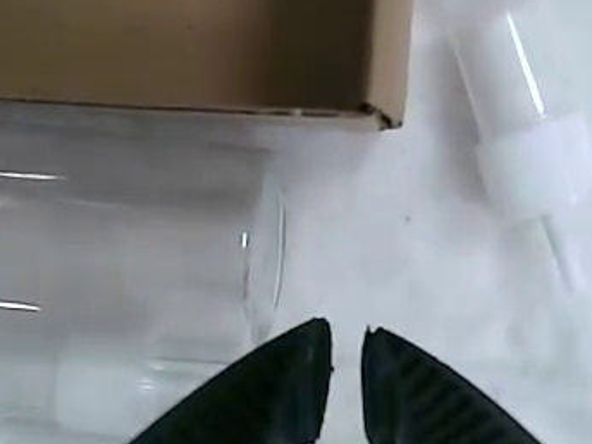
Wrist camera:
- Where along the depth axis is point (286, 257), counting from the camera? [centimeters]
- 18.2 centimeters
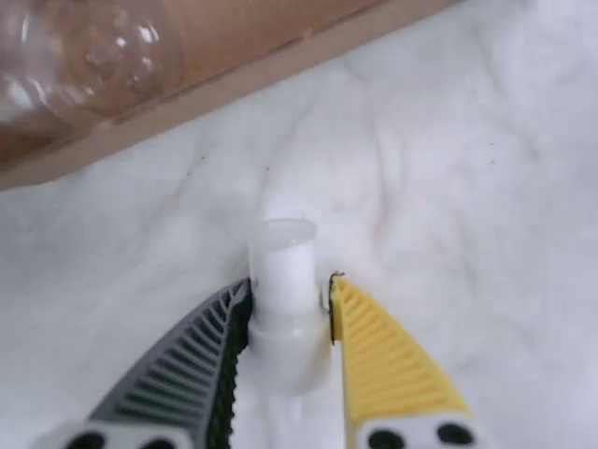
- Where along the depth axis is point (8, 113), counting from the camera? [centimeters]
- 12.7 centimeters
